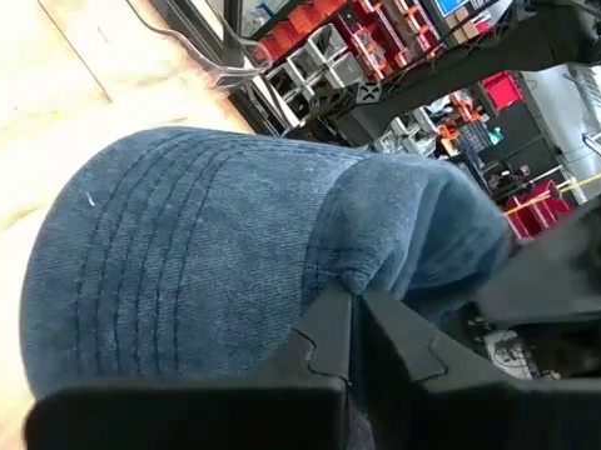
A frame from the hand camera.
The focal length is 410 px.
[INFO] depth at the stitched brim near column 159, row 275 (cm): 10
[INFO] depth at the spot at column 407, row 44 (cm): 207
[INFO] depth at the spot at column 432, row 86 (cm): 49
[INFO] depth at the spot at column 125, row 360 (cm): 10
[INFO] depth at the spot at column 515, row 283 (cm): 14
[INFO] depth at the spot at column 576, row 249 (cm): 16
